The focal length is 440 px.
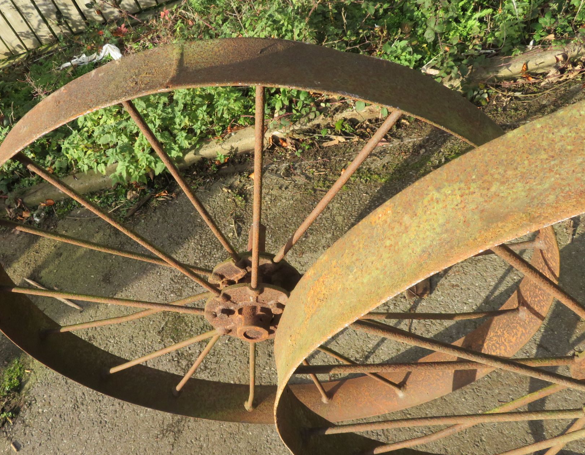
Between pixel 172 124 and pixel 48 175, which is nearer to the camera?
pixel 48 175

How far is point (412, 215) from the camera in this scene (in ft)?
3.66

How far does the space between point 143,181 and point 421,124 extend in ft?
8.09

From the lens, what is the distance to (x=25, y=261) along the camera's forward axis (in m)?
3.72

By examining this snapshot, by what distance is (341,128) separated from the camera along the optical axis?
399 cm

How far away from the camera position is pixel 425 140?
377cm

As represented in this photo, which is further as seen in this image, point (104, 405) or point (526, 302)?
point (104, 405)

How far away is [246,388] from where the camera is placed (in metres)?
2.53

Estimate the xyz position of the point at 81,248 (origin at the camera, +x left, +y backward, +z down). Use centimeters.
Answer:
(179, -372, 18)

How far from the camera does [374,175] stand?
363cm

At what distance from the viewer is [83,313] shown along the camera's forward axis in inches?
129

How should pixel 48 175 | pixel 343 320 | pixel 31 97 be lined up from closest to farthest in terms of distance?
pixel 343 320
pixel 48 175
pixel 31 97

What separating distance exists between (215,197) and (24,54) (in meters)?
3.86

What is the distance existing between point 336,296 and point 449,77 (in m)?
3.21

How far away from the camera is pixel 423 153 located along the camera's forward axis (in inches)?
144

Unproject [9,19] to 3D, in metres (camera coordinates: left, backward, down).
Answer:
(3.45, -5.40, -2.52)

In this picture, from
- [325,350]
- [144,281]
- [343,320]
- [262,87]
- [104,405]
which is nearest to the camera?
[343,320]

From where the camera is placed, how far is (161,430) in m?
2.67

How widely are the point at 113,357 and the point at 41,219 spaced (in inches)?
80.3

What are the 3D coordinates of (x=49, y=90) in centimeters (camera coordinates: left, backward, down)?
(247, -450, -139)

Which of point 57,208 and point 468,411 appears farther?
point 57,208

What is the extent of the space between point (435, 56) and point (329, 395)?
2989 millimetres

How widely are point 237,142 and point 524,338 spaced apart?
8.88 feet
